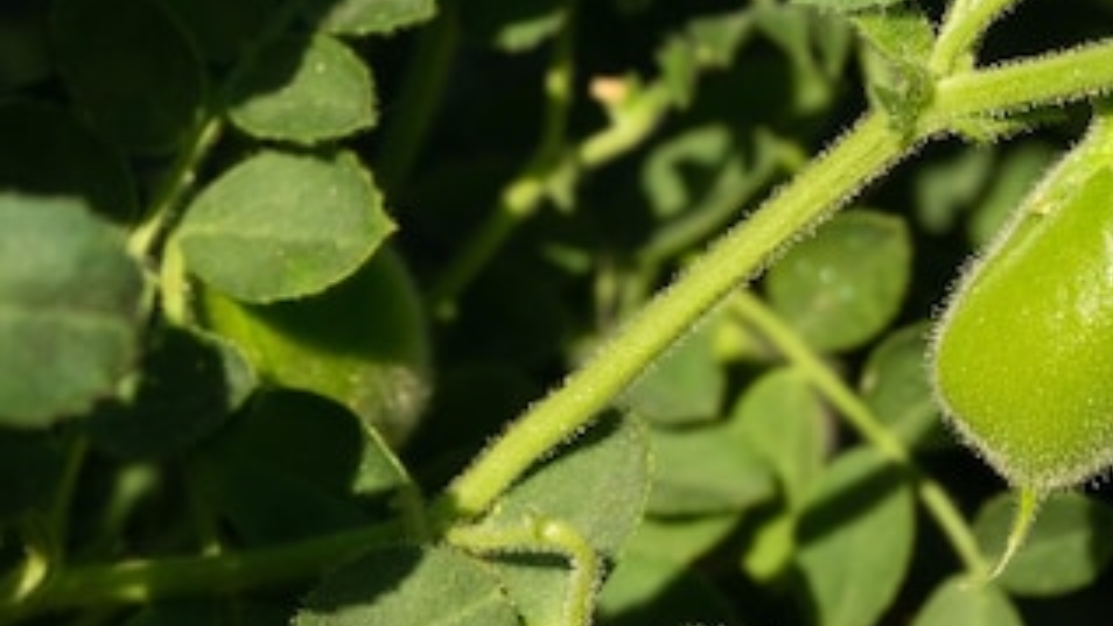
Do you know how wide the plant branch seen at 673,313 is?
0.3 cm
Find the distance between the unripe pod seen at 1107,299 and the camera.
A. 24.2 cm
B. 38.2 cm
A.
